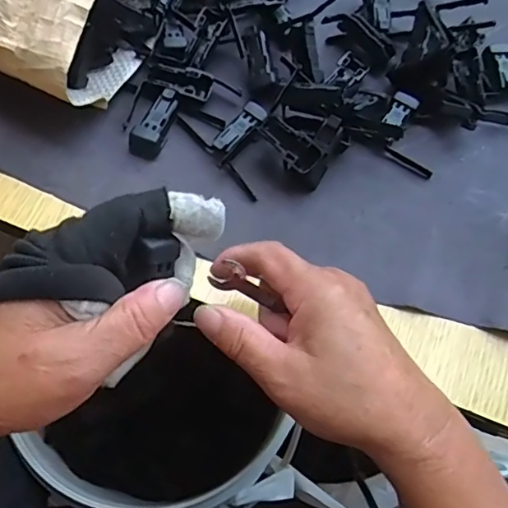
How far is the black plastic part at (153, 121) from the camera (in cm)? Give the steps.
Edges: (166, 87), (141, 158)
Physical size ≈ 5.2 cm
Size in the image = sqrt((166 - 141)^2 + (158 - 87)^2) = 75 px
Focal length ≈ 540 px
Distance = focal length * physical size / size in the image = 540 * 5.2 / 75 = 37.4 cm
